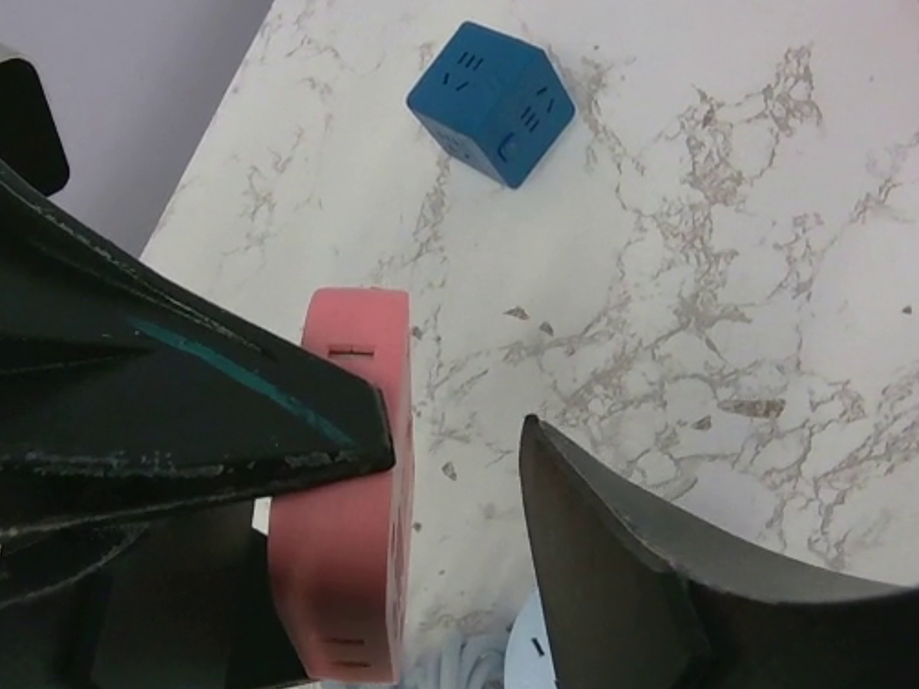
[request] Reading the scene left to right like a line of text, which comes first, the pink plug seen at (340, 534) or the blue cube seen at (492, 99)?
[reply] the pink plug
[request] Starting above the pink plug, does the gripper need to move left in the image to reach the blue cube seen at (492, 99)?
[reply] no
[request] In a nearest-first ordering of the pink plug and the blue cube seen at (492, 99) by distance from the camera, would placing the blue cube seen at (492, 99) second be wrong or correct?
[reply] correct
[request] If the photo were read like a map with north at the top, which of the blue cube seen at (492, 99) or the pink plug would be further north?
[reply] the blue cube
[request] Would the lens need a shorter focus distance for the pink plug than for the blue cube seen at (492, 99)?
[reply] yes
